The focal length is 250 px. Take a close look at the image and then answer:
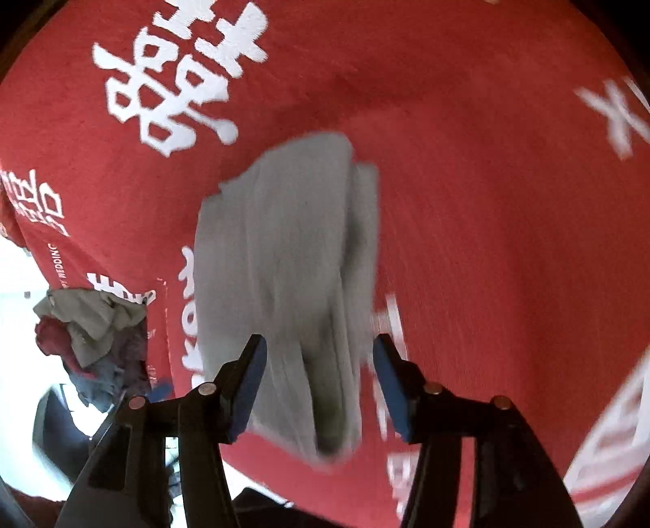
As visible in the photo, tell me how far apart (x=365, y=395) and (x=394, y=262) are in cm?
11.3

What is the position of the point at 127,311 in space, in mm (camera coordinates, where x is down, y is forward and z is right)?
(141, 723, -692)

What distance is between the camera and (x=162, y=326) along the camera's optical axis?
638 mm

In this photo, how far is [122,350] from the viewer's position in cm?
72.0

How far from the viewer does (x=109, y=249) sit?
1.411 feet

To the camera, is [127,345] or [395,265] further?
[127,345]

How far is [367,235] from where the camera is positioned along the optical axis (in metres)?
0.189

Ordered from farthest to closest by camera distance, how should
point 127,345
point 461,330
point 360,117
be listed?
point 127,345
point 360,117
point 461,330

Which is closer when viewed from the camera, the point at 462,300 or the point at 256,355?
the point at 256,355

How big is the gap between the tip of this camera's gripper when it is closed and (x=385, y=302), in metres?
0.082

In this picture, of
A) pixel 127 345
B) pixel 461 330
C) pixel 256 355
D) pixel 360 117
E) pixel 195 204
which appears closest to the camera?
pixel 256 355

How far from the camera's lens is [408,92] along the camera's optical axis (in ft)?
0.569

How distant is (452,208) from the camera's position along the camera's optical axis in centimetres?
16.9

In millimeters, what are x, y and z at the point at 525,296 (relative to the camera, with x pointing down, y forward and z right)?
(17, 132, 149)

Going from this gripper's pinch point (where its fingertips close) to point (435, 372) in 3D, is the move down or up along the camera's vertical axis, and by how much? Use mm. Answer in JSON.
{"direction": "down", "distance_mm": 38}

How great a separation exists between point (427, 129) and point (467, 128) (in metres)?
0.037

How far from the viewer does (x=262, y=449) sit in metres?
0.282

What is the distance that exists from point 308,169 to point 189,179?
179mm

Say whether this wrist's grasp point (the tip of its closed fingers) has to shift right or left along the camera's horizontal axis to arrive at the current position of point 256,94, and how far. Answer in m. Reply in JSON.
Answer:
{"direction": "left", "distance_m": 0.055}

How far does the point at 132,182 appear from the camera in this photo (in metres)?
0.265

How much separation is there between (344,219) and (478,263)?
4.22 inches

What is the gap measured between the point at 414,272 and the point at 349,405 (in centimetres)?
11.1

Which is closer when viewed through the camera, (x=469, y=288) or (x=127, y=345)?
(x=469, y=288)

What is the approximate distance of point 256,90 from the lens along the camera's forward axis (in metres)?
0.178

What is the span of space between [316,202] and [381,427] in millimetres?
196

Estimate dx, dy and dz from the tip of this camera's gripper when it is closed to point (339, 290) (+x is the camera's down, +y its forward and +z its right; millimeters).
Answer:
(-24, 50, 16)

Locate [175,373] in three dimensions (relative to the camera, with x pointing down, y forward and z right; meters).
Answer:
(0.262, 0.544, -0.366)
